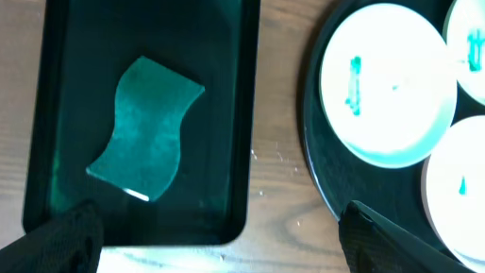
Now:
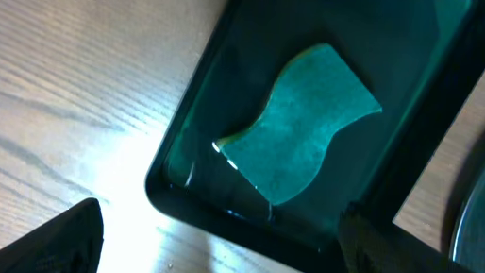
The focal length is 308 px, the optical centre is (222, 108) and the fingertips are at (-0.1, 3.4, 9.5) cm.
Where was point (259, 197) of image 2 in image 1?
[138, 200]
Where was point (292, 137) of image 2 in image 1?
[144, 137]
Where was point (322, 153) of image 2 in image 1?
[176, 141]
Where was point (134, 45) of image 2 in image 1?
out of view
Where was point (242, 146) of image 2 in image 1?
[105, 161]
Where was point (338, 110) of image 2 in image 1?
[170, 102]
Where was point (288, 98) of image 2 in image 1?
[128, 108]
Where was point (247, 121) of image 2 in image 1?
[107, 141]
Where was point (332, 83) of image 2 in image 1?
[158, 84]
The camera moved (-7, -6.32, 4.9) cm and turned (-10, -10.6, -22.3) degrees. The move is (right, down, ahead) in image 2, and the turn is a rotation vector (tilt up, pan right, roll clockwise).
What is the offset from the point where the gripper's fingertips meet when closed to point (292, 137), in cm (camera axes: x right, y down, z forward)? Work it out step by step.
In image 1: (144, 137)
Lens distortion: small
Without the rotation = (144, 137) rotated by (10, 10.6, 22.3) degrees = (206, 64)
Disparity in x = 206 − 292 = -86 px
Pixels from centre = 206 − 222 = -16 px
Depth = (focal length × move right − pixels from centre × move ahead) / disparity = (308 × (-7) − (-16) × 4.9) / (-86) = (-2156 − (-78.4)) / (-86) = -2077.6 / (-86) = 24.2 cm
Right of the camera = (x − centre x) × depth / focal length = (292 − 222) × 24.2 / 308 = 5.5 cm
Down from the camera = (y − centre y) × depth / focal length = (137 − 108) × 24.2 / 308 = 2.3 cm
Offset = (right, down, depth) − fingertips = (5.5, 2.3, 24.2) − (-0.1, 3.4, 9.5) = (5.6, -1.1, 14.7) cm
If I closed now, would that point be between the fingertips? no
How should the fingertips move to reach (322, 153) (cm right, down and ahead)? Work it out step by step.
In image 1: (176, 141)
Lens distortion: small
Without the rotation = (176, 141) rotated by (10, 10.6, 22.3) degrees = (233, 79)
Disparity in x = 233 − 322 = -89 px
Pixels from centre = 233 − 222 = 11 px
Depth = (focal length × move right − pixels from centre × move ahead) / disparity = (308 × (-7) − 11 × 4.9) / (-89) = (-2156 − 53.9) / (-89) = -2209.9 / (-89) = 24.8 cm
Right of the camera = (x − centre x) × depth / focal length = (322 − 222) × 24.8 / 308 = 8.1 cm
Down from the camera = (y − centre y) × depth / focal length = (153 − 108) × 24.8 / 308 = 3.6 cm
Offset = (right, down, depth) − fingertips = (8.1, 3.6, 24.8) − (-0.1, 3.4, 9.5) = (8.2, 0.2, 15.3) cm
If I closed now, would that point be between the fingertips? no
